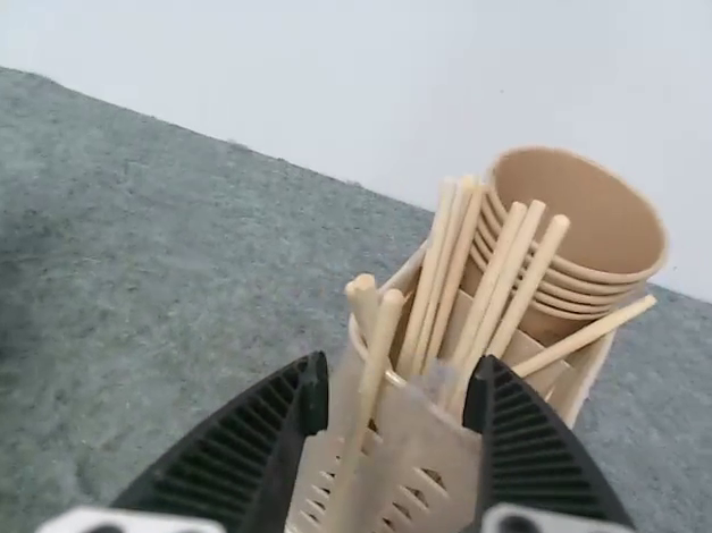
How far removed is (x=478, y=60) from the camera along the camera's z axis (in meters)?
0.39

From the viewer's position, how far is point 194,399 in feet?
0.97

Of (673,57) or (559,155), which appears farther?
(673,57)

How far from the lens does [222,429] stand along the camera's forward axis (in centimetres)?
9.6

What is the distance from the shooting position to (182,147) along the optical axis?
45.0cm

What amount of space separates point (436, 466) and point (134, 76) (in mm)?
432

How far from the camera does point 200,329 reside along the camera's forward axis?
0.33 m

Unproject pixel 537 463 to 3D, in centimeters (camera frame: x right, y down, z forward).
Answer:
(3.2, 3.4, 8.9)

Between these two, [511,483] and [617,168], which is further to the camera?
[617,168]

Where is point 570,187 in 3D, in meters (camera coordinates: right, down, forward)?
(0.095, -0.035, 0.226)

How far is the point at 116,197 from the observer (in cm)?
38.8

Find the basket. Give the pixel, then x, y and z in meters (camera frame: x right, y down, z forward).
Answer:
(417, 459), at (0.020, 0.063, 0.166)

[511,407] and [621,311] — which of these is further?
[621,311]

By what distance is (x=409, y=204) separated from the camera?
48.4cm

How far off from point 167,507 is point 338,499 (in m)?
0.15

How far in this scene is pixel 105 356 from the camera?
0.30 metres

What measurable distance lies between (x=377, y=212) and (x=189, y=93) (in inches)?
7.70

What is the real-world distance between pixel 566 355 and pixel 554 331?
1.0cm
